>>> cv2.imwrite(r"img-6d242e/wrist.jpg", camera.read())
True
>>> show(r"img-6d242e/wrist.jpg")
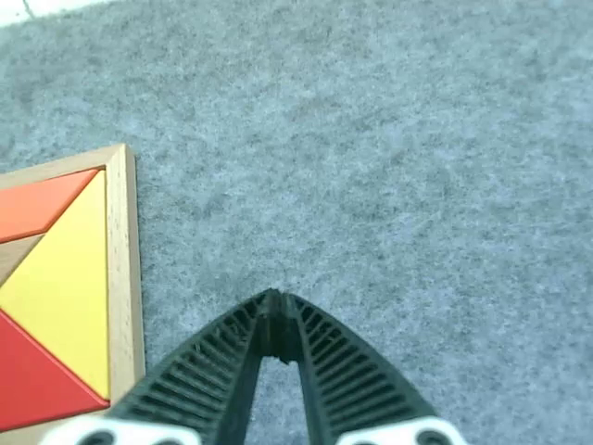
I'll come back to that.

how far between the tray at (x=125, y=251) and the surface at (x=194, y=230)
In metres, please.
About 0.028 m.
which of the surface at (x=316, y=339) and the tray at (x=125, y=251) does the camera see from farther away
The tray at (x=125, y=251).
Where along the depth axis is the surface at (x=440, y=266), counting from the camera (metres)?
About 0.154 m.
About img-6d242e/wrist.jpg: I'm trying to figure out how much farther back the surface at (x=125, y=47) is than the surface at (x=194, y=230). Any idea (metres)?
About 0.047 m.
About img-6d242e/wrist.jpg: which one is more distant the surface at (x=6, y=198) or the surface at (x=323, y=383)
The surface at (x=6, y=198).
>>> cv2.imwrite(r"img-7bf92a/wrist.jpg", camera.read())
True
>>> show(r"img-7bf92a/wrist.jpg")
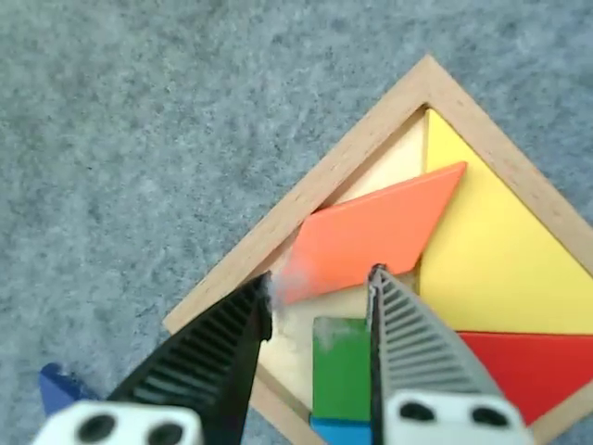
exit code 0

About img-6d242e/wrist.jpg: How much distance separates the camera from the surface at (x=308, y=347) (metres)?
About 0.101 m.
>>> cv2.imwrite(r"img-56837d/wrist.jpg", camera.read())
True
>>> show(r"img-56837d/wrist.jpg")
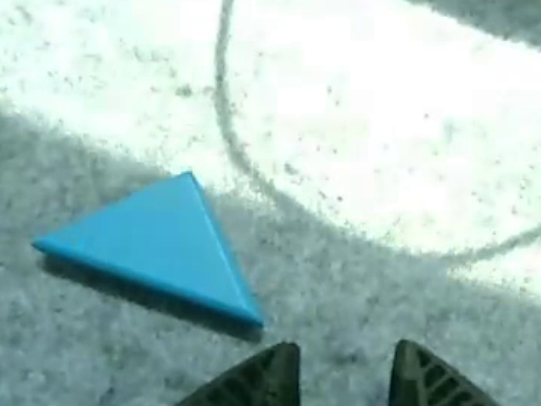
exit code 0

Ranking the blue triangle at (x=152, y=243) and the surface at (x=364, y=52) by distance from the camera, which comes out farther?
The surface at (x=364, y=52).
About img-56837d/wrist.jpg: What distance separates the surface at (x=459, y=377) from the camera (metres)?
About 0.107 m.
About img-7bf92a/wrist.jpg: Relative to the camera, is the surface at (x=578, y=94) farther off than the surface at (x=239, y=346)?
Yes.
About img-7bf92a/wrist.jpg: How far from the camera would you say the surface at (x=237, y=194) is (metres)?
About 0.139 m.
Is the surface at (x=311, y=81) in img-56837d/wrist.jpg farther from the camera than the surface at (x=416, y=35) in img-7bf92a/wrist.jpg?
Yes.
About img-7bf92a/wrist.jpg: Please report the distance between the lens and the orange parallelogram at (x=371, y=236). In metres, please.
About 0.125 m.
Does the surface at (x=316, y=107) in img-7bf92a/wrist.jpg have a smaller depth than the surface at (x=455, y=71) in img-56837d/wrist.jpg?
Yes.
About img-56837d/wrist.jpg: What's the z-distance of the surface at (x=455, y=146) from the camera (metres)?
About 0.146 m.
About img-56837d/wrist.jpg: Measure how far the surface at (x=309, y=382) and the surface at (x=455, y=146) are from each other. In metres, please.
About 0.059 m.
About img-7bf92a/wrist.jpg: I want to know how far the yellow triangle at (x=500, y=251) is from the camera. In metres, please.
About 0.125 m.
